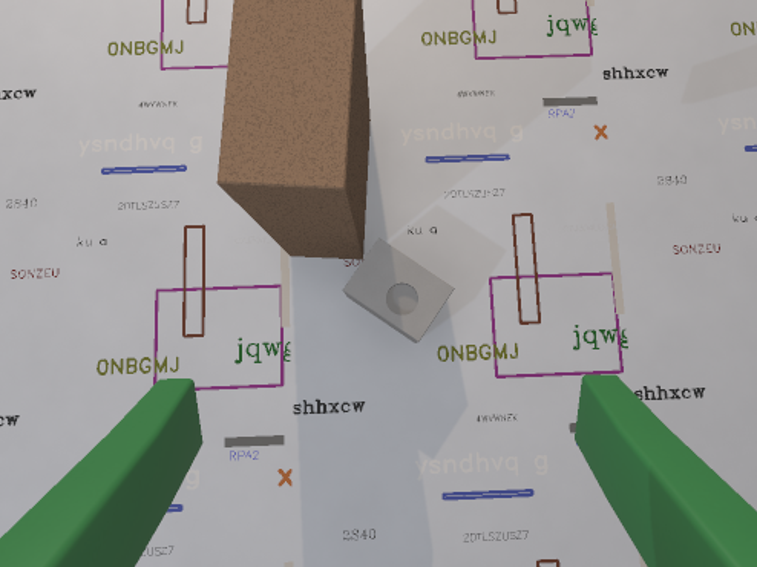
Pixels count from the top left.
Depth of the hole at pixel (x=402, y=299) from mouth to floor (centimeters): 0.5 centimetres
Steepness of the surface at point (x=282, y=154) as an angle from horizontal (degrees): 0°
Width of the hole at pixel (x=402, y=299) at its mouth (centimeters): 2.2 centimetres
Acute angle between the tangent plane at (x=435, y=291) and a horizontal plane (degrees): 0°
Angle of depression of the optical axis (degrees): 83°
